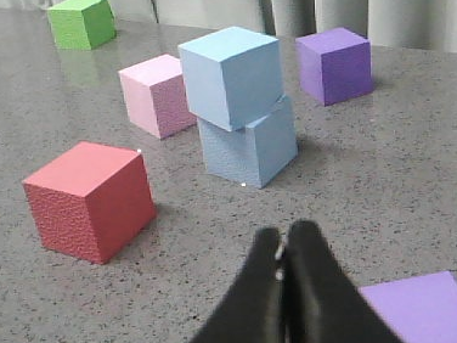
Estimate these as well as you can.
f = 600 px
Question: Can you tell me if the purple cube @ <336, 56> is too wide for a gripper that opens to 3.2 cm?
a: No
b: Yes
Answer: b

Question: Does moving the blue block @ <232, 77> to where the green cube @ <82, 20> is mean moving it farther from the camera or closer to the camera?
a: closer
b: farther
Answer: b

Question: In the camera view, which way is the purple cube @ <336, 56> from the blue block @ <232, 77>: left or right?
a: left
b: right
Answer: b

